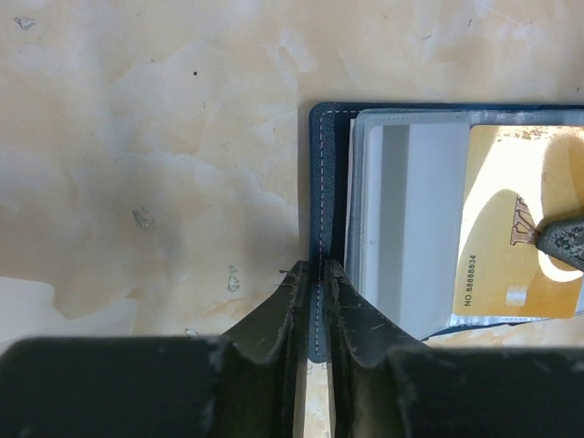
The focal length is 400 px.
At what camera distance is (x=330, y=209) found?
0.145 meters

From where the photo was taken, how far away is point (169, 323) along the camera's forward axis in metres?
0.144

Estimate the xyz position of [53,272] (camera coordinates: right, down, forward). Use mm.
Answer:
(-76, 17, 129)

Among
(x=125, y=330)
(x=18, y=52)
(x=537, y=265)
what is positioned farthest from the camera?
(x=537, y=265)

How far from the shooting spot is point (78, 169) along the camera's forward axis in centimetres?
12.4

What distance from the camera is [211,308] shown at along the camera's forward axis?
14.7 centimetres

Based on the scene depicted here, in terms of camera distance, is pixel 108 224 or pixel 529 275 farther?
pixel 529 275

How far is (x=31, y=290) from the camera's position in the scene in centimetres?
12.9

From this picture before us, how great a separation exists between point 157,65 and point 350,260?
9.2cm

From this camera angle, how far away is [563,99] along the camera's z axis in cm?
16.5

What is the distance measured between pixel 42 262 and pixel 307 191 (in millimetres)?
89

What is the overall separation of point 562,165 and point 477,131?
4.2 centimetres

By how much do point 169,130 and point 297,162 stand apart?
44 millimetres

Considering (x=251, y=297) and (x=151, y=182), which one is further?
(x=251, y=297)

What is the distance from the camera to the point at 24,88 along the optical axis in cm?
11.5

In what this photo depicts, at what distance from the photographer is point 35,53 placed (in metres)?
0.113

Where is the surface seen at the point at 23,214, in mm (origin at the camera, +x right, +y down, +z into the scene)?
(-81, -1, 123)
